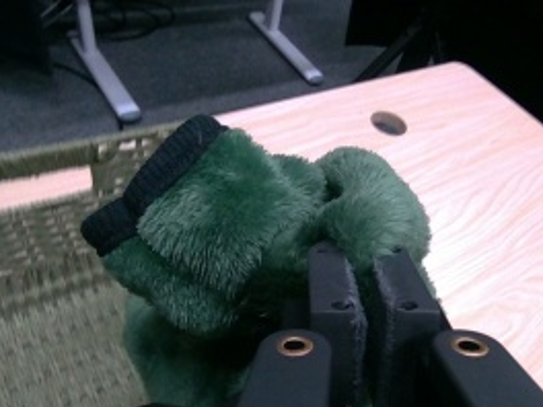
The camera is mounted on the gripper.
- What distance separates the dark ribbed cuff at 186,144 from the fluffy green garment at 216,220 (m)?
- 0.025 meters
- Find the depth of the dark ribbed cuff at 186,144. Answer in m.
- 0.123 meters
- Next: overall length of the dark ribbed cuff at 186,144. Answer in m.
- 0.034 meters
